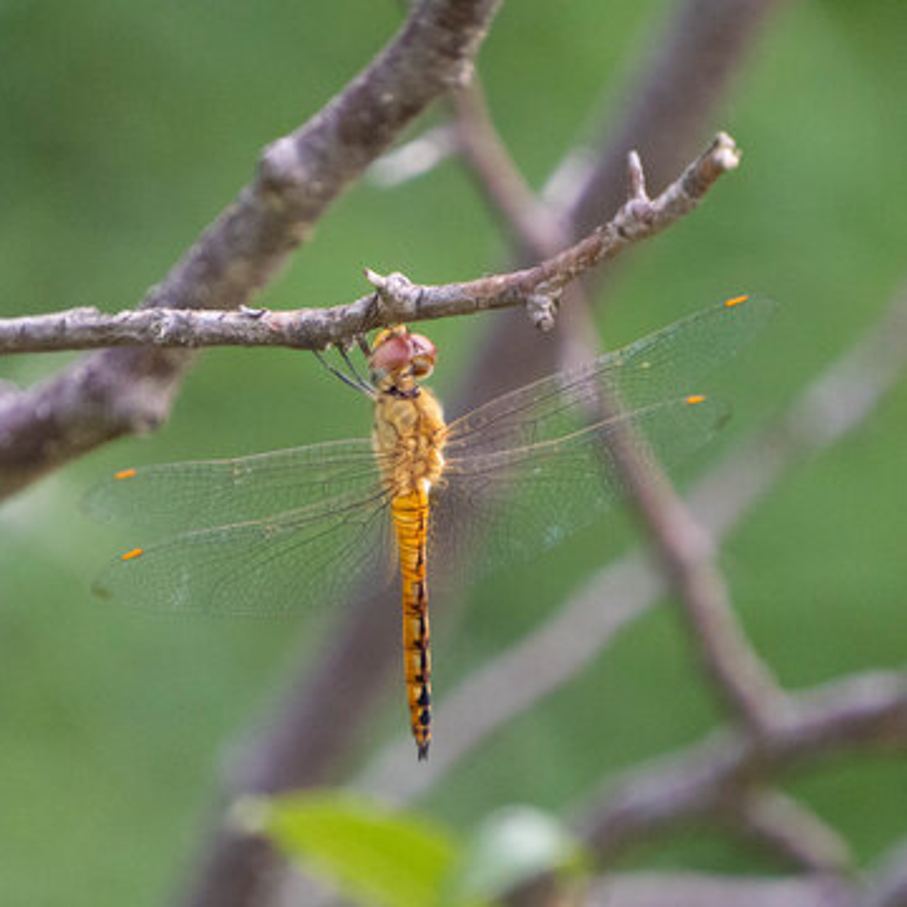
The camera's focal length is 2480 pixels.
If you measured the dragonfly located at column 419, row 487 with a tape, what would you get along its longest side? Reply in plain English.
Estimated 0.079 metres.
Say the depth of the dragonfly located at column 419, row 487. Reply in plain English.
0.266 metres or so.
